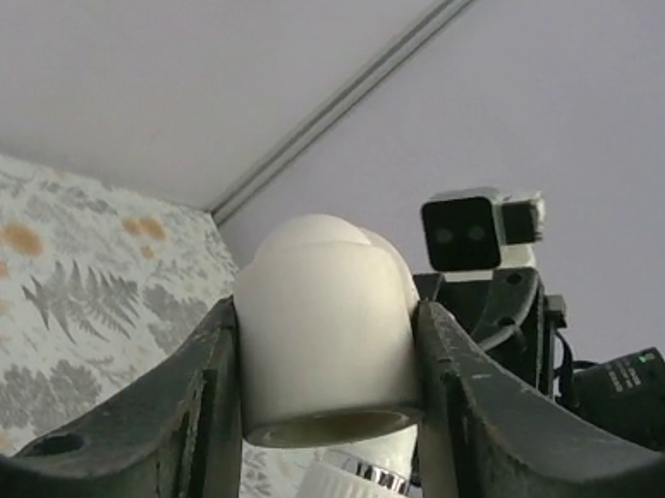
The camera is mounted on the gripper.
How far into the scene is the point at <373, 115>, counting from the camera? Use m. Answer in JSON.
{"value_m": 0.964}
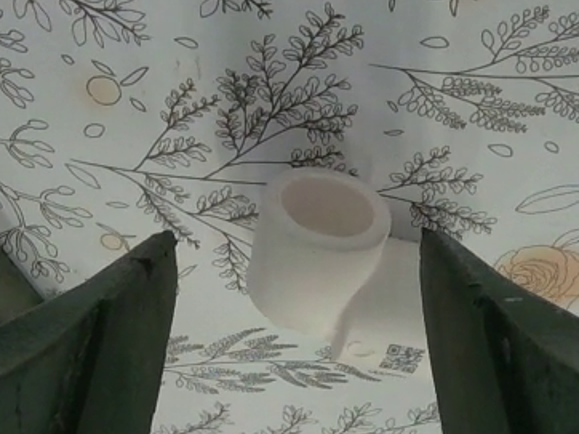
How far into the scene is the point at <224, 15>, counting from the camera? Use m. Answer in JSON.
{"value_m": 0.148}
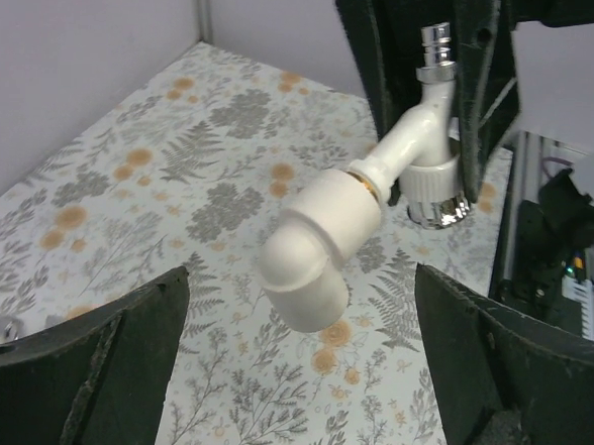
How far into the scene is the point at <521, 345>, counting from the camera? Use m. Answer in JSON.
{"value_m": 0.074}
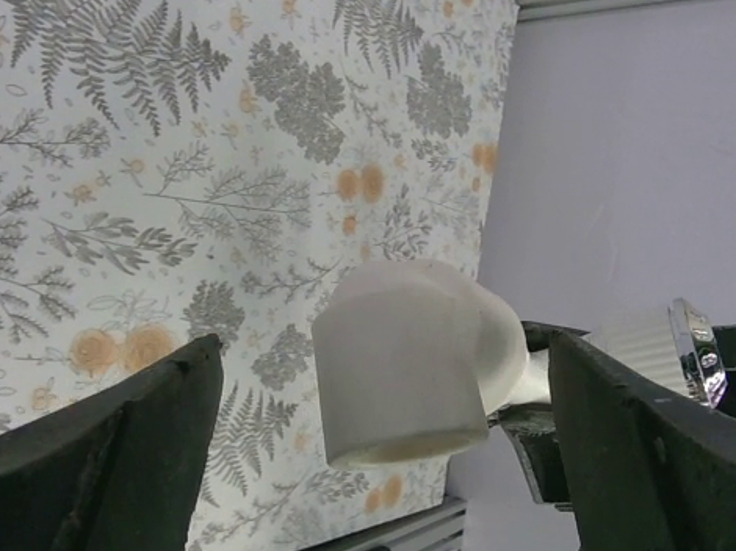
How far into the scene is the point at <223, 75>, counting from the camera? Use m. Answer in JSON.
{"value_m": 0.458}
